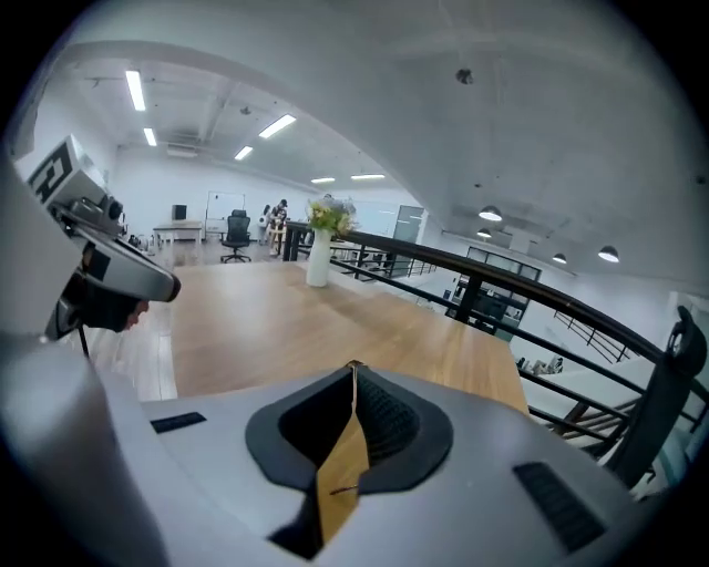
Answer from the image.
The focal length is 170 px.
farther target (the spot at x=402, y=352, the spot at x=413, y=251)	spot at x=413, y=251
farther target (the spot at x=205, y=309, the spot at x=411, y=166)	spot at x=411, y=166
farther target (the spot at x=472, y=378, the spot at x=243, y=147)	spot at x=243, y=147
the spot at x=413, y=251 ↔ the spot at x=402, y=352 distance (cm)	56.6
